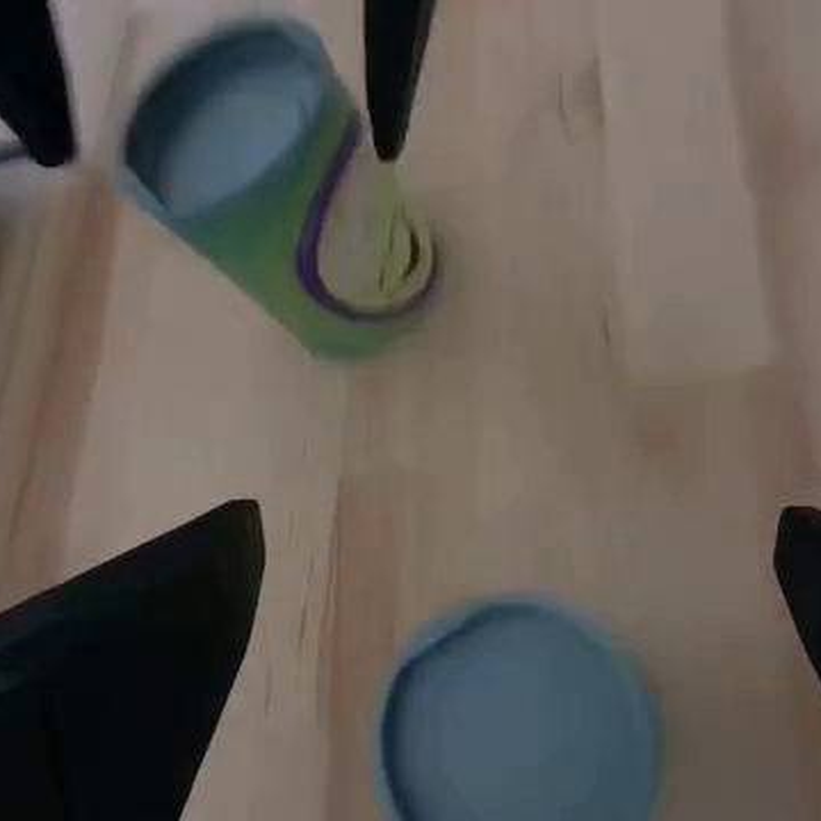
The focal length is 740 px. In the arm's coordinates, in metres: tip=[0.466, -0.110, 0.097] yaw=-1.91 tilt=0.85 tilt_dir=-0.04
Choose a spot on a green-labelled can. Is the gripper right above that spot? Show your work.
Green-labelled can: at (254, 172)
Spot straight below the gripper: (622, 639)
Error right in the image ≈ -0.065 m
Error up in the image ≈ 0.097 m
Image right, in the arm's axes = (cos(yaw), sin(yaw)) = (cos(-1.91), sin(-1.91)) = (-0.333, -0.943)
Image up, in the arm's axes = (-sin(yaw), cos(yaw)) = (0.943, -0.333)
Move = error right · image right + error up · image up = -0.065 · (-0.333, -0.943) + 0.097 · (0.943, -0.333) = (0.113, 0.029) m
Target = tip + move = (0.466, -0.110) + (0.113, 0.029) = (0.579, -0.081) m
Length of the move = √(0.113² + 0.029²) = 0.117 m
Lined up (within 0.02 m)? 0.117 ≥ 0.02, so no
